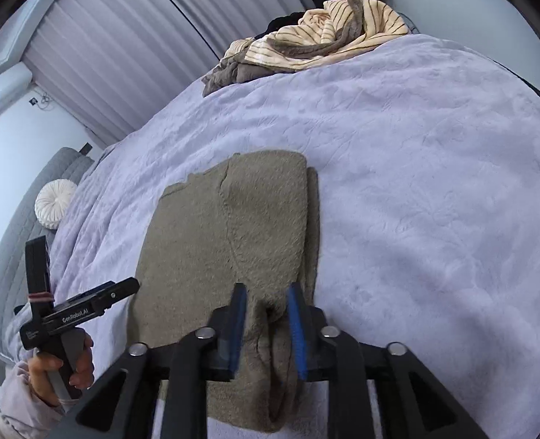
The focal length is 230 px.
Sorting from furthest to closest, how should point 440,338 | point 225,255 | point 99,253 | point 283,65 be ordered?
point 99,253
point 283,65
point 225,255
point 440,338

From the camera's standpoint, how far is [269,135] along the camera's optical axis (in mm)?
291

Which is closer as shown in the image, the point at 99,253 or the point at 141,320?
the point at 141,320

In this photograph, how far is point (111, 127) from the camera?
164.6 cm

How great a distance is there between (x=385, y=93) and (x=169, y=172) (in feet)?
1.430

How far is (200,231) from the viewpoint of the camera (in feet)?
0.761

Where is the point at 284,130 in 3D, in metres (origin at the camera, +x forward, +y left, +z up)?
(0.281, -0.019, 0.117)

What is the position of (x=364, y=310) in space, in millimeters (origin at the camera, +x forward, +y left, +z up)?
(129, -62, -59)

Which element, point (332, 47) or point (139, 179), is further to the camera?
point (139, 179)

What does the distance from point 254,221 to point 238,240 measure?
0.072 feet

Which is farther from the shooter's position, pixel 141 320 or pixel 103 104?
pixel 103 104

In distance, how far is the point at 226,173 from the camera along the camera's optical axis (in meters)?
0.258

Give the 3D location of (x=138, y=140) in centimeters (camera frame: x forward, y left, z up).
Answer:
(107.1, 74.6, 46.3)

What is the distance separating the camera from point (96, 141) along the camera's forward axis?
171.8cm

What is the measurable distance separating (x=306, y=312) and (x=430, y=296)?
0.284 feet

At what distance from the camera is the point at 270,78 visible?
0.429 meters

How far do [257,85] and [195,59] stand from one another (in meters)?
1.386

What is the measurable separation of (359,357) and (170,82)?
1.967 metres

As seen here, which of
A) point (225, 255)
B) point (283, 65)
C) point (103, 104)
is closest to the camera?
point (225, 255)

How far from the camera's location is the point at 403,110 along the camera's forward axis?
190mm

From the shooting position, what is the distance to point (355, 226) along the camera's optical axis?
0.168m

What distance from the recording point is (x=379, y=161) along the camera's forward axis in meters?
0.184

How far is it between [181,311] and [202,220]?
0.325ft
